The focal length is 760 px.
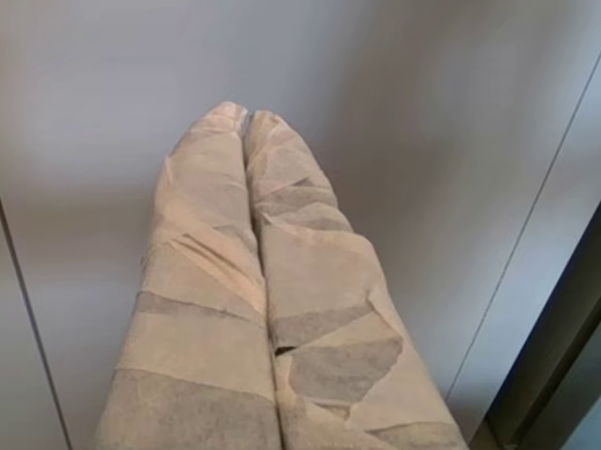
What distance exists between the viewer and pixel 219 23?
1.605 ft

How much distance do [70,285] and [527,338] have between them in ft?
1.763

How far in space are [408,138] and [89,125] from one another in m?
0.252

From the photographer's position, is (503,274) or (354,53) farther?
(503,274)

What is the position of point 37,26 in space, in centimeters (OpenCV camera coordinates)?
(-16.5, -12.5, 45.2)

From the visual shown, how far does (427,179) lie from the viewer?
66.6 cm

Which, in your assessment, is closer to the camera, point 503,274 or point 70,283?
point 70,283

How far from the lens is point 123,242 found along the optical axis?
62.8cm

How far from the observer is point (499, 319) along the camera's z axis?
88.3 centimetres

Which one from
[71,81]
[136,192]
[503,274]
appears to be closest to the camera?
[71,81]

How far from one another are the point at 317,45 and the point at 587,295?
1.567ft

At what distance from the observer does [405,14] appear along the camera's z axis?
525mm

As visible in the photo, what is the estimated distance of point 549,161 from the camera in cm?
69.2

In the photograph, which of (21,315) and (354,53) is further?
(21,315)

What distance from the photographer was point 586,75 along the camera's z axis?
0.621 metres

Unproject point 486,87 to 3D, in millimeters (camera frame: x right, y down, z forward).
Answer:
(137, -105, 600)

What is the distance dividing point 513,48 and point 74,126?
32.2 cm

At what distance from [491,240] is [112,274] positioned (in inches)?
14.11

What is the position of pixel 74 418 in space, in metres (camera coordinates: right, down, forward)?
(-0.256, 0.218, 0.842)

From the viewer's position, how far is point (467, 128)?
632 mm

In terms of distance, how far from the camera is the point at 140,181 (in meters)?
0.579

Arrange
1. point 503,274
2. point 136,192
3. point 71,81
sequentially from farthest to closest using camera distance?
point 503,274
point 136,192
point 71,81

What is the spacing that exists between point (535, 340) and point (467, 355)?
0.296ft
